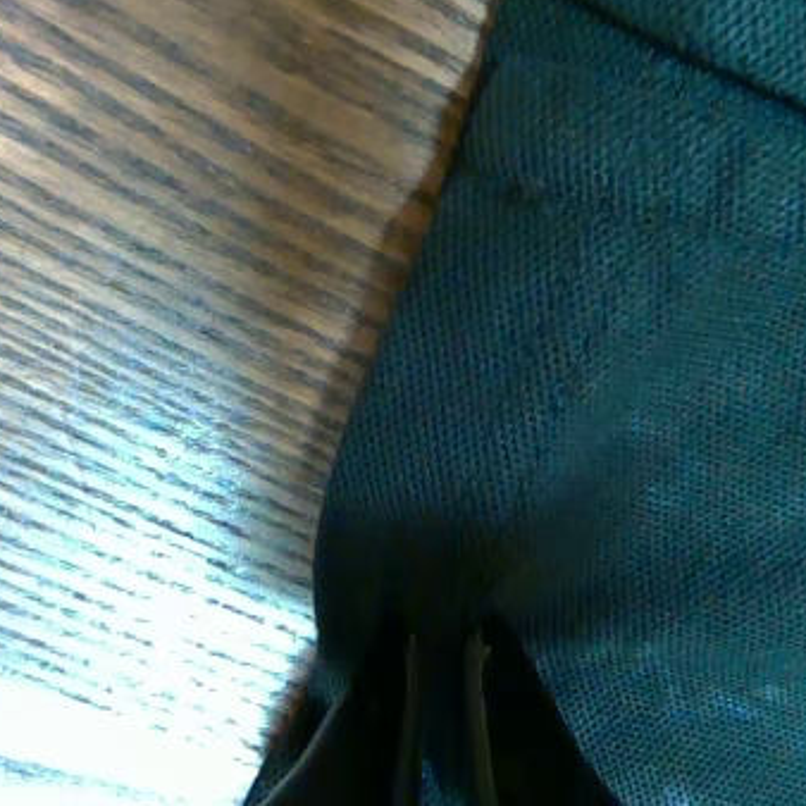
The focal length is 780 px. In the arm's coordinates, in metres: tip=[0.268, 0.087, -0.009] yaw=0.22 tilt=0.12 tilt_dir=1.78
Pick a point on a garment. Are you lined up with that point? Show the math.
Garment: at (778, 425)
Spot straight below the gripper: (435, 625)
Error right in the image ≈ 0.041 m
Error up in the image ≈ 0.029 m
Image right, in the arm's axes = (cos(yaw), sin(yaw)) = (cos(0.22), sin(0.22)) = (0.976, 0.218)
Image up, in the arm's axes = (-sin(yaw), cos(yaw)) = (-0.218, 0.976)
Move = error right · image right + error up · image up = 0.041 · (0.976, 0.218) + 0.029 · (-0.218, 0.976) = (0.034, 0.037) m
Goal = tip + move = (0.268, 0.087) + (0.034, 0.037) = (0.302, 0.124) m
Distance to move = √(0.034² + 0.037²) = 0.050 m
Lined up (within 0.02 m)? 0.050 ≥ 0.02, so no
